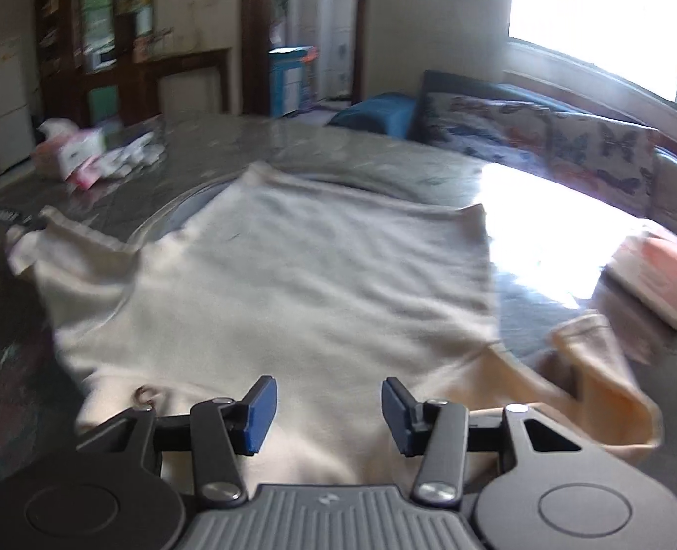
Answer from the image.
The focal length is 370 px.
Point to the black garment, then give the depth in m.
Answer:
not in view
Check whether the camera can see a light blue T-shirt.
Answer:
no
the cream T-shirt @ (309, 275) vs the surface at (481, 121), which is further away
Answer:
surface at (481, 121)
